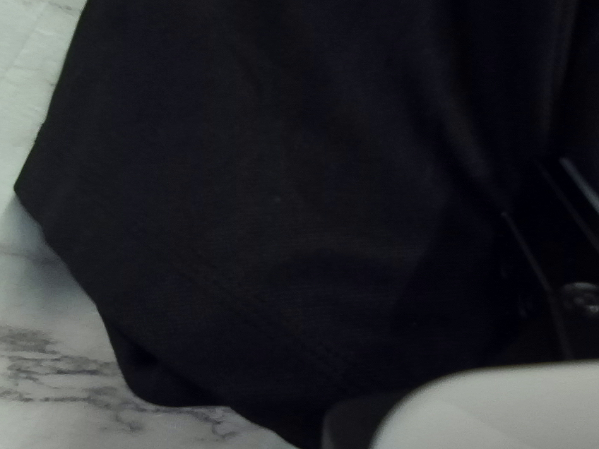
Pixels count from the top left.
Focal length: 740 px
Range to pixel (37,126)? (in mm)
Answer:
285 mm
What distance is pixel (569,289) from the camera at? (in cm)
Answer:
12 cm
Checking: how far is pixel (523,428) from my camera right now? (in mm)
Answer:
75 mm
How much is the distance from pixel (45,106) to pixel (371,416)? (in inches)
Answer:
9 in
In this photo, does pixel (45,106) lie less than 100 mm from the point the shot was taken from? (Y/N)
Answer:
N
